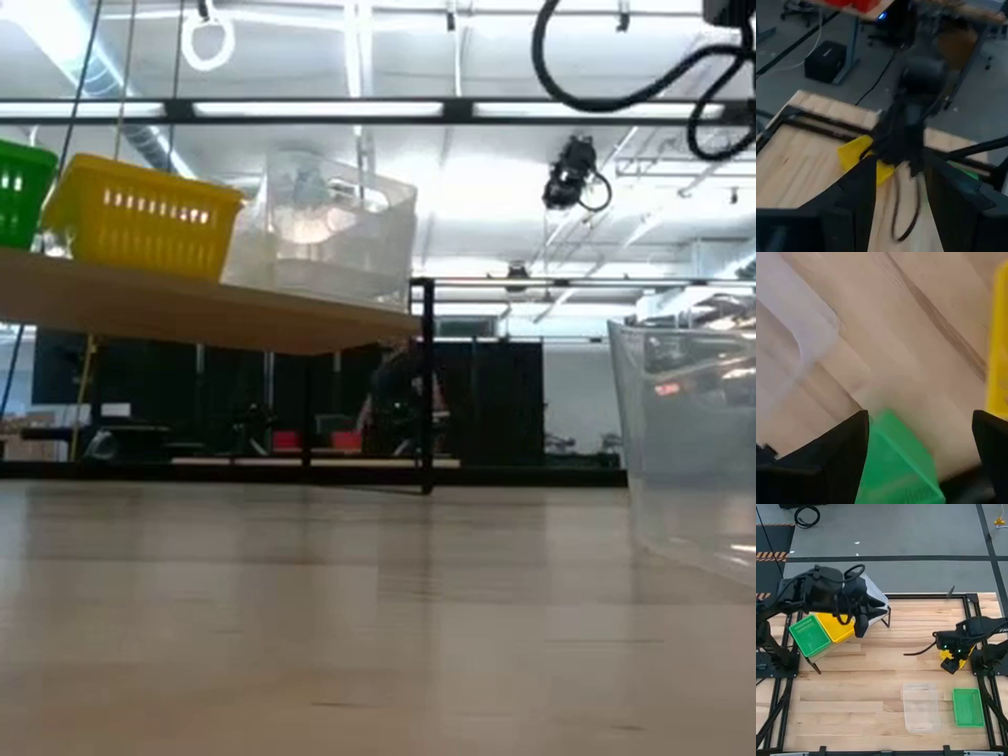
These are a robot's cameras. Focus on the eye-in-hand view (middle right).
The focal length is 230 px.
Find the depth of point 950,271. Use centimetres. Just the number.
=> 18.9
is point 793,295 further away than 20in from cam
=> no
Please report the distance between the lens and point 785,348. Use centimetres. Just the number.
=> 27.3
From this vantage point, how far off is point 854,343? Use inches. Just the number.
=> 9.6
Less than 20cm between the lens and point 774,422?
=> no
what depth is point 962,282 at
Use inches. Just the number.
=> 7.5
